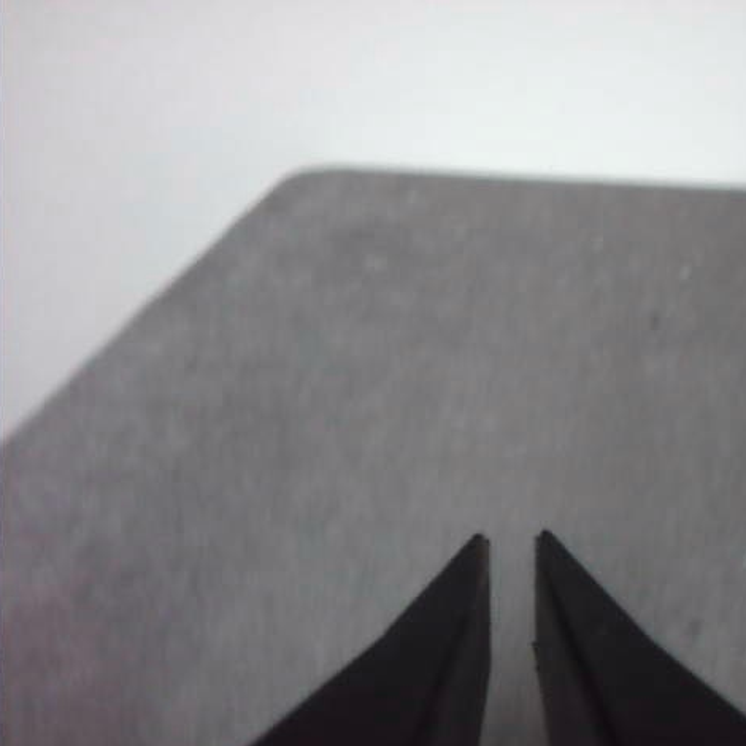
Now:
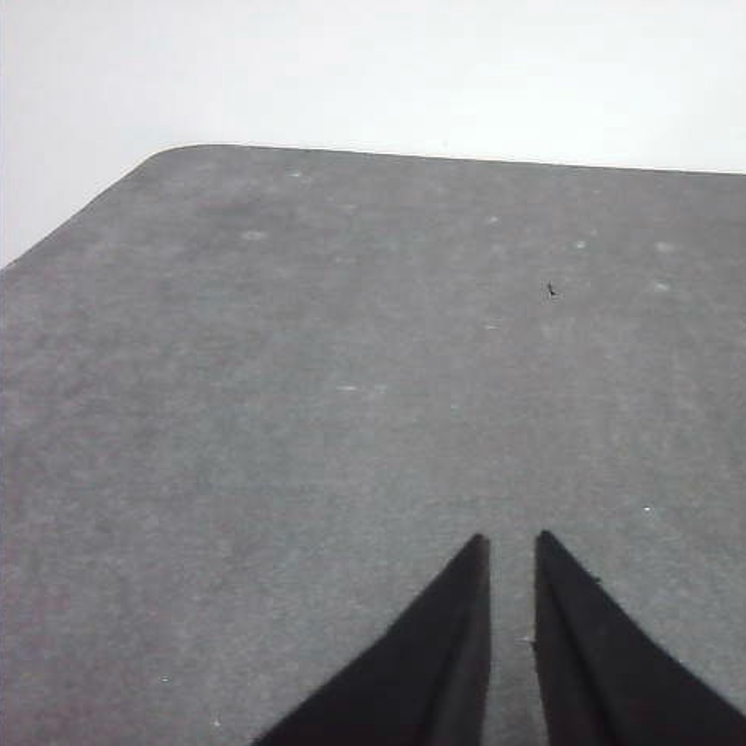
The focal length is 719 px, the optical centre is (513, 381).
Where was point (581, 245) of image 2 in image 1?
[687, 273]
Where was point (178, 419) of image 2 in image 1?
[310, 445]
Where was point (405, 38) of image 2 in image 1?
[519, 67]
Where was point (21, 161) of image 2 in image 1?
[167, 183]
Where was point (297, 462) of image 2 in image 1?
[415, 492]
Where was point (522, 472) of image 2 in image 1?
[624, 512]
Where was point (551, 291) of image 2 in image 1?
[655, 323]
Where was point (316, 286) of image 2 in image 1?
[431, 315]
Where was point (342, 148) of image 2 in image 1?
[454, 171]
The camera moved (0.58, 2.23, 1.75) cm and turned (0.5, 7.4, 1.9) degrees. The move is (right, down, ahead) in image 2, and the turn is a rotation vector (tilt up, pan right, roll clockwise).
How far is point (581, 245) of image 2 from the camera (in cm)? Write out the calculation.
In image 1: (687, 273)
Lens distortion: small
Without the rotation = (687, 273) rotated by (-0.5, -7.4, -1.9) degrees = (588, 278)
Disparity in y = 278 - 245 = 33 px
Pixels from centre = 278 - 381 = -103 px
Depth = (focal length × move down - pixels from centre × move ahead) / disparity = (719 × 2.23 - (-103) × 1.75) / 33 = (1603.37 - (-180.25)) / 33 = 1783.62 / 33 = 54.0 cm
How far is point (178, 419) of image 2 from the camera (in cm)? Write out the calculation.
In image 1: (310, 445)
Lens distortion: small
Without the rotation = (310, 445) rotated by (-0.5, -7.4, -1.9) degrees = (208, 463)
Disparity in y = 463 - 419 = 44 px
Pixels from centre = 463 - 381 = 82 px
Depth = (focal length × move down - pixels from centre × move ahead) / disparity = (719 × 2.23 - 82 × 1.75) / 44 = (1603.37 - 143.5) / 44 = 1459.87 / 44 = 33.2 cm
